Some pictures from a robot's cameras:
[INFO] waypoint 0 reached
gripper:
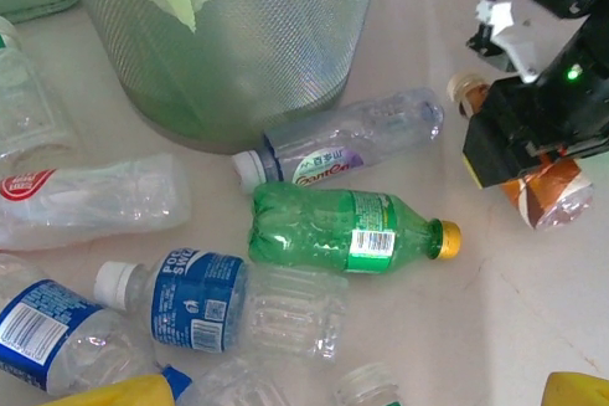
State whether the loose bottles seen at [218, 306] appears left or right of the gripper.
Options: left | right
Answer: left
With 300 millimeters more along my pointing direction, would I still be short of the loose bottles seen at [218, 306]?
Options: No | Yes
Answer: No
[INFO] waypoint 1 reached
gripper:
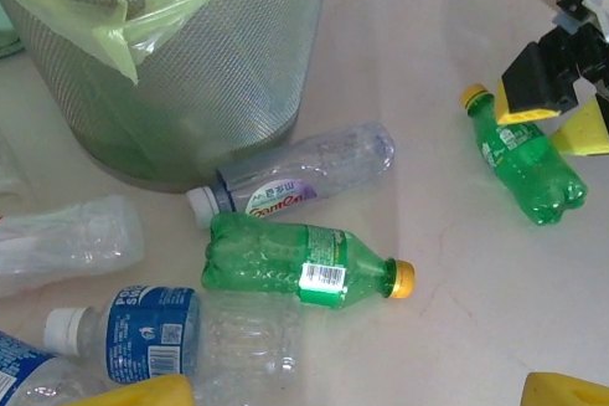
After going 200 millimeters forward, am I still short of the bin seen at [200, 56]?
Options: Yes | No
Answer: Yes
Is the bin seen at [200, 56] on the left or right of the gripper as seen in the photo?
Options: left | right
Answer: left
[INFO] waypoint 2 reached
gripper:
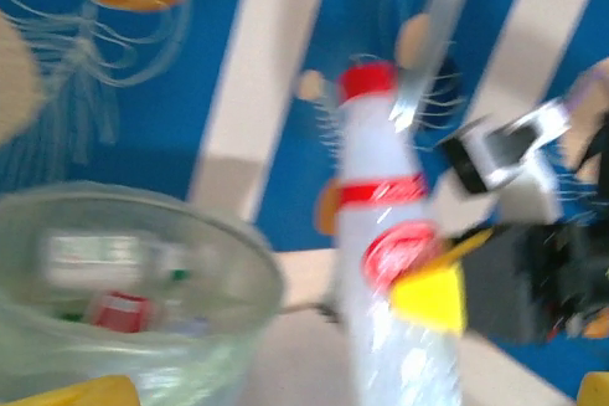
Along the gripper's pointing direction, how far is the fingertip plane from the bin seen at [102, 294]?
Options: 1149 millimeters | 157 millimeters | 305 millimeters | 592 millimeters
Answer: 305 millimeters
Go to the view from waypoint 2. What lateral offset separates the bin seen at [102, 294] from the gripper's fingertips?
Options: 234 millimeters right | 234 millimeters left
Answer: 234 millimeters left
